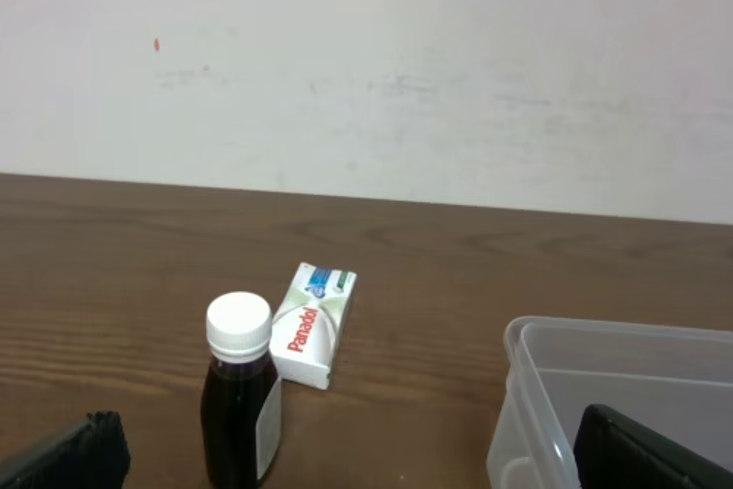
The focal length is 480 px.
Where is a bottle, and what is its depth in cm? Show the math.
Position in the image: (240, 401)
Edge pixels: (202, 393), (280, 393)
Apparent size = 280 - 202 = 78 px
Real size ~ 4.0 cm
Distance = focal length * real size / apparent size = 480 * 4.0 / 78 = 24.6 cm
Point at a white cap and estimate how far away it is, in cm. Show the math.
Position in the image: (237, 312)
Edge pixels: (239, 292), (239, 362)
Apparent size = 362 - 292 = 70 px
Real size ~ 3.4 cm
Distance = focal length * real size / apparent size = 480 * 3.4 / 70 = 23.3 cm
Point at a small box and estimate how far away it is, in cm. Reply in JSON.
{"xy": [315, 306], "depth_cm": 36.6}
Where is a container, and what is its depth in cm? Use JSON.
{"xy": [708, 385], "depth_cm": 26.7}
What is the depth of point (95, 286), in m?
0.417
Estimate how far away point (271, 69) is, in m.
0.536
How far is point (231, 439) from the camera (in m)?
0.232
